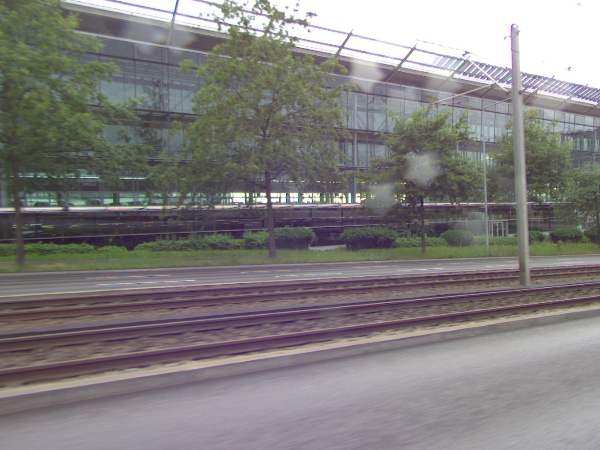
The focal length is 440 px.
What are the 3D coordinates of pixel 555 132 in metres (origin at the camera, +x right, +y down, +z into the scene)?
(20.18, -6.98, 34.36)

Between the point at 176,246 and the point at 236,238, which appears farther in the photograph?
the point at 236,238

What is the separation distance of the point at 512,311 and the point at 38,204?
98.8 ft

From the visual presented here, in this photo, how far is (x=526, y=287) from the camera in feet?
36.8

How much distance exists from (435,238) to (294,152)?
23.0 metres

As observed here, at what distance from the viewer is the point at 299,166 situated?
2171 centimetres

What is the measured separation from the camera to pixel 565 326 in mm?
6570

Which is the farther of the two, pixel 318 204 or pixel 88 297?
pixel 318 204

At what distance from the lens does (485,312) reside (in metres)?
7.96

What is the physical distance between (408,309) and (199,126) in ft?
53.0

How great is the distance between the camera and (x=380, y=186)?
108ft

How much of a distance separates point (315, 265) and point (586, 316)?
44.2 ft

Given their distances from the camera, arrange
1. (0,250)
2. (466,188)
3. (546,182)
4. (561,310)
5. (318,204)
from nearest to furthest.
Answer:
(561,310)
(0,250)
(466,188)
(546,182)
(318,204)

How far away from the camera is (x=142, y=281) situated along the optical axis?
12.8 meters

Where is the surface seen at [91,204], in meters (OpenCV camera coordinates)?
(-15.58, -1.51, 32.54)

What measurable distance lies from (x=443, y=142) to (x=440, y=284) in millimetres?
18954

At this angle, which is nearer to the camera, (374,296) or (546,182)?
(374,296)

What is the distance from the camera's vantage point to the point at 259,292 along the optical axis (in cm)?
962

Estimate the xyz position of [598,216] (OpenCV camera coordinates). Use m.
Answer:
(28.65, -0.79, 41.75)

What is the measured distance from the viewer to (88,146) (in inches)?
870

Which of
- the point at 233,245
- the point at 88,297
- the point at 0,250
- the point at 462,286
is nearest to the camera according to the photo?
the point at 88,297

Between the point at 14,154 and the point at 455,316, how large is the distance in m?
19.1

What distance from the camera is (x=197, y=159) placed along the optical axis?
977 inches
